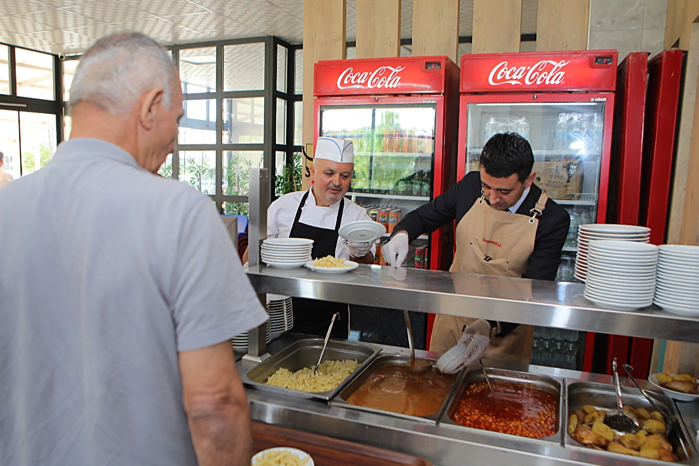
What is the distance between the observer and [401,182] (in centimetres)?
438

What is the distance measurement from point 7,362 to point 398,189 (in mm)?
3584

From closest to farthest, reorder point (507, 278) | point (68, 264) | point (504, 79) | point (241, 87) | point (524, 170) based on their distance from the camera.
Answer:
point (68, 264)
point (507, 278)
point (524, 170)
point (504, 79)
point (241, 87)

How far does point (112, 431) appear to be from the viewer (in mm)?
970

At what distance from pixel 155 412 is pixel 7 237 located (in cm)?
43

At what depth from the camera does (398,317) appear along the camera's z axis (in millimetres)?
3500

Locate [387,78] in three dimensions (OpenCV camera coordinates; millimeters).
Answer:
(285, -1173, 4007)

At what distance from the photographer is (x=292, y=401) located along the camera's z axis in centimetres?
185

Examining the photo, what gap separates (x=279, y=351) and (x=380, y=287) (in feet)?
2.48

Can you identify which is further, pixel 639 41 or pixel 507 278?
pixel 639 41

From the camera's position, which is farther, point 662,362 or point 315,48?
point 315,48

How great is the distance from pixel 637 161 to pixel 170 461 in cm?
367

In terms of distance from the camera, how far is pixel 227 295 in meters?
0.98

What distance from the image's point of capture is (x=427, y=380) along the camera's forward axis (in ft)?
7.01

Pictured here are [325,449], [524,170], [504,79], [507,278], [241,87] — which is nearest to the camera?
[325,449]

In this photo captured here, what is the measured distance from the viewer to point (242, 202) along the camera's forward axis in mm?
8445

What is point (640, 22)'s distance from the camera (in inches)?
160

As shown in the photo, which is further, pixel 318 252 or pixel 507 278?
pixel 318 252

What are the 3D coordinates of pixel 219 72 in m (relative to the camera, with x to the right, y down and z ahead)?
(-2.03, -2.50, 8.17)

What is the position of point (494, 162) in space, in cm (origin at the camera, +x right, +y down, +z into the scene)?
(67, -32, 247)

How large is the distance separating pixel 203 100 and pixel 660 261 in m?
7.99

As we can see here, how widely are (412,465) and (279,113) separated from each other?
7401mm

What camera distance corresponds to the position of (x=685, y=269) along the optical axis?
151 cm
